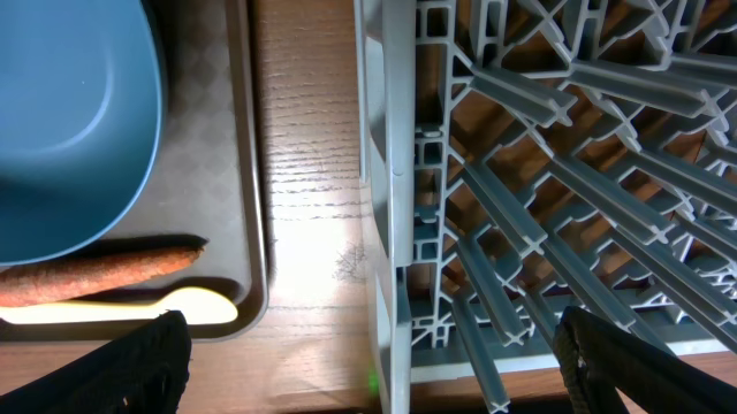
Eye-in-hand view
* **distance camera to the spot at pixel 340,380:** 32.6 cm
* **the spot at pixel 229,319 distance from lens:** 26.1 cm
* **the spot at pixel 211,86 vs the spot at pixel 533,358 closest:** the spot at pixel 211,86
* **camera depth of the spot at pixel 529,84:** 14.3 cm
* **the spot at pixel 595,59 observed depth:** 18.8 cm
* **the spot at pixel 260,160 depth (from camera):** 22.3 cm
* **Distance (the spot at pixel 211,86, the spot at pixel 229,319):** 15.7 cm
